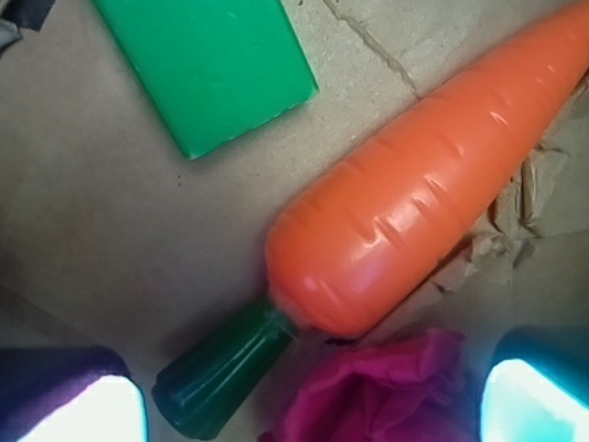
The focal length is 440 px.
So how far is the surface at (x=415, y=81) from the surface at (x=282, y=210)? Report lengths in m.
0.042 m

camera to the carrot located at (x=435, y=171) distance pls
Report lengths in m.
0.084 m

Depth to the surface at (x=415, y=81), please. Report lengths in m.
0.098 m

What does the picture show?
A shiny toy carrot lies on a worn brown surface beside a green block-like object and some crumpled pink material, with gripper tips at the bottom corners.

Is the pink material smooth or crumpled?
Crumpled

